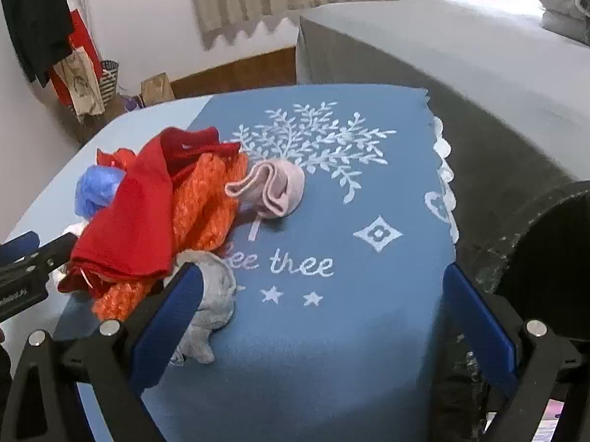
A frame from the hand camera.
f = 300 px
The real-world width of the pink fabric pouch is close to 4.2cm.
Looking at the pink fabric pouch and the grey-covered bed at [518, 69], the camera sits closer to the pink fabric pouch.
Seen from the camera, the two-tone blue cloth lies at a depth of 14.8cm.
